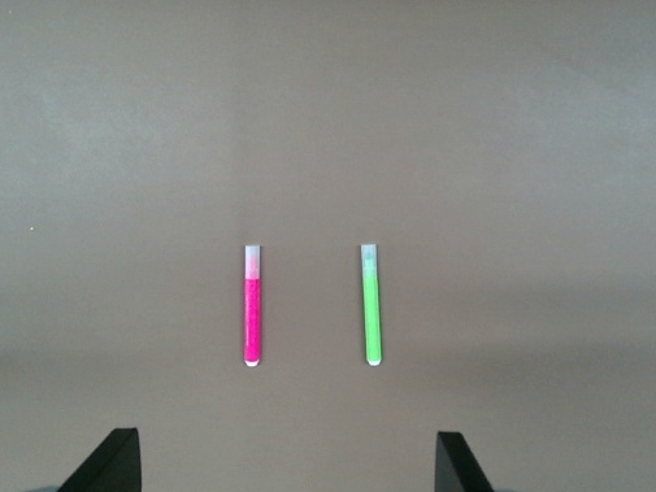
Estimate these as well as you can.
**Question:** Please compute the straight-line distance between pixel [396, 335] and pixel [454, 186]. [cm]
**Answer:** 17.2 centimetres

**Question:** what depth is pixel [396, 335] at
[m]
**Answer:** 0.549 metres

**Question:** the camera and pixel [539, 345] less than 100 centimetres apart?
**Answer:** yes

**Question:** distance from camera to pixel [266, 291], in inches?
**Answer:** 21.5 inches

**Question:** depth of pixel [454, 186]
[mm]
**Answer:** 533 millimetres

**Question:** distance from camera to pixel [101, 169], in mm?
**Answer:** 535 millimetres

